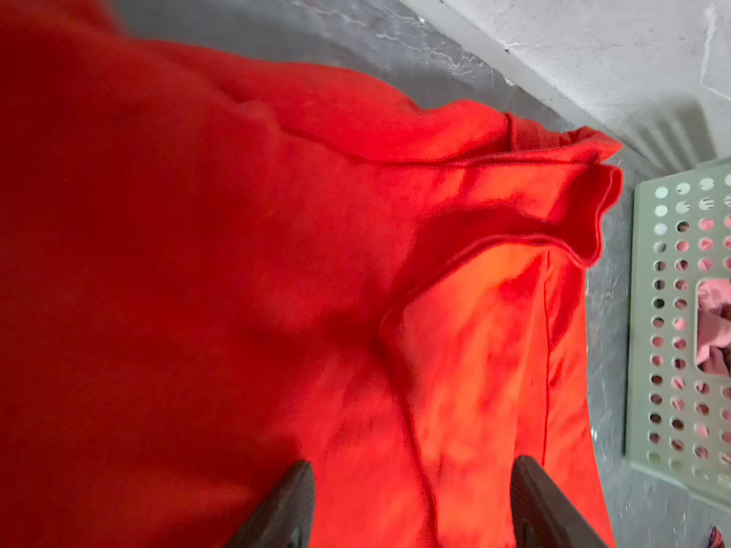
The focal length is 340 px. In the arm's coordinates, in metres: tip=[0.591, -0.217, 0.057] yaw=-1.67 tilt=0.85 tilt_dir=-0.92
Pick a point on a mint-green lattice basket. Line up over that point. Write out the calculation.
Mint-green lattice basket: pixel (690, 341)
Spot straight below the gripper: (358, 454)
Offset right in the picture ≈ 0.272 m
Offset up in the picture ≈ 0.026 m
Picture right, in the arm's axes = (cos(yaw), sin(yaw)) = (cos(-1.67), sin(-1.67)) = (-0.099, -0.995)
Picture up, in the arm's axes = (-sin(yaw), cos(yaw)) = (0.995, -0.099)
Move = offset right × picture right + offset up × picture up = 0.272 × (-0.099, -0.995) + 0.026 × (0.995, -0.099) = (-0.001, -0.273) m
Target = tip + move = (0.591, -0.217) + (-0.001, -0.273) = (0.590, -0.490) m
Length of the move = √((-0.001)² + (-0.273)²) = 0.273 m
Lined up to begin with (within 0.02 m)? 0.273 ≥ 0.02, so no
